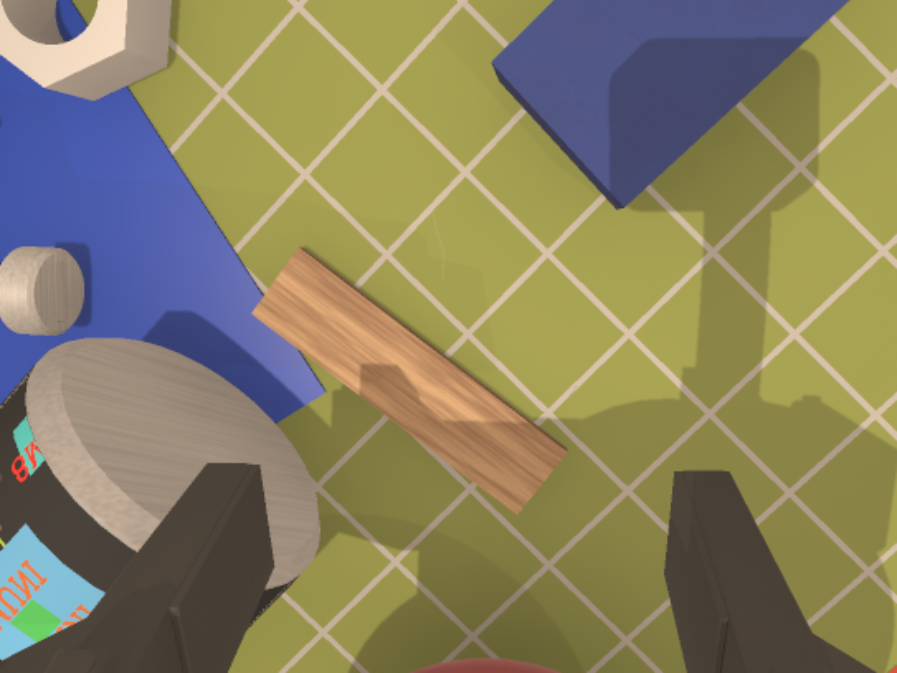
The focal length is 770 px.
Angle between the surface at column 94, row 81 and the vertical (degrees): 0
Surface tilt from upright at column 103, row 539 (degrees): 82
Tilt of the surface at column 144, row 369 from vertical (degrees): 0
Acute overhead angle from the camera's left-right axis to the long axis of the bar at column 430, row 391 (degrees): 37
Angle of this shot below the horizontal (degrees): 78
